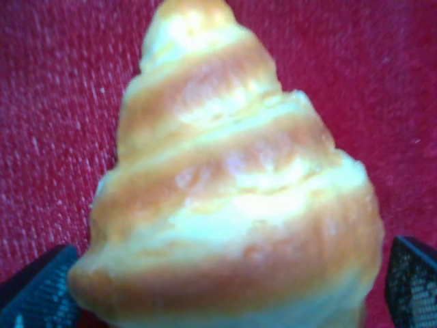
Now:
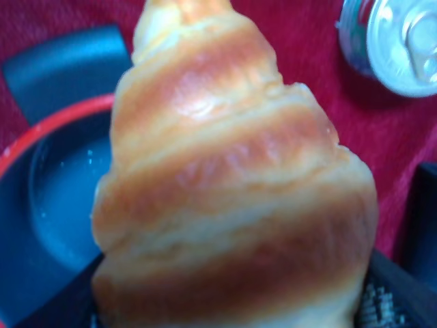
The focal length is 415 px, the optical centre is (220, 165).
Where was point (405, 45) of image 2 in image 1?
out of view
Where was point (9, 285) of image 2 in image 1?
out of view
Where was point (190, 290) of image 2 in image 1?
moved
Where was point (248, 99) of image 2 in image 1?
moved
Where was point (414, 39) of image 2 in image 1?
out of view
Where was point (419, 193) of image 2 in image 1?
out of view
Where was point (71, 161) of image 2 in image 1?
out of view
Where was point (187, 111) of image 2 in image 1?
moved
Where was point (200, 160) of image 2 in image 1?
moved
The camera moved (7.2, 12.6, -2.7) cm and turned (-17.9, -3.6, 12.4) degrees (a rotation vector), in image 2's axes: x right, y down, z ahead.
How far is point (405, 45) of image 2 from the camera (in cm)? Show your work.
Match in image 1: out of view, so can't triangulate
Depth ≈ 20.3 cm
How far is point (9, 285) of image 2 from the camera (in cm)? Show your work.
Match in image 1: out of view, so can't triangulate
Depth ≈ 18.4 cm
